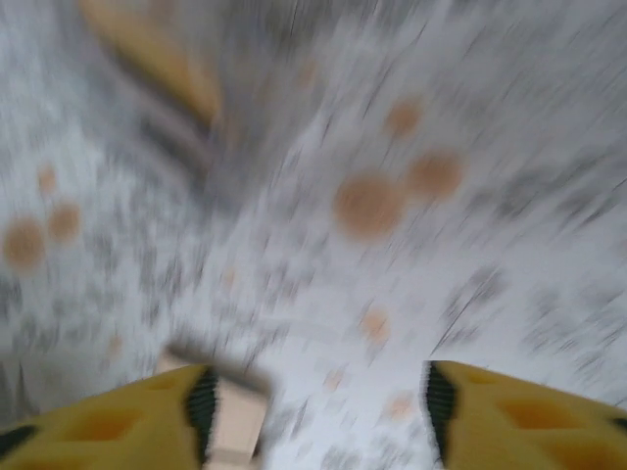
Query: what is distance of the spot at pixel 532,232 to the camera
[a] 19.8 centimetres
[b] 11.7 centimetres
Result: [a]
Query: What's the camera's distance to the spot at pixel 37,139?
[a] 29.0 centimetres
[b] 52.1 centimetres
Result: [a]
Query: The spot at pixel 26,340 vs the spot at pixel 277,330: is the first one farther from the camera?
[a] Yes
[b] No
Result: [a]
Query: What's the camera depth reading for the spot at pixel 255,133?
[a] 35.2 centimetres
[b] 24.3 centimetres
Result: [b]
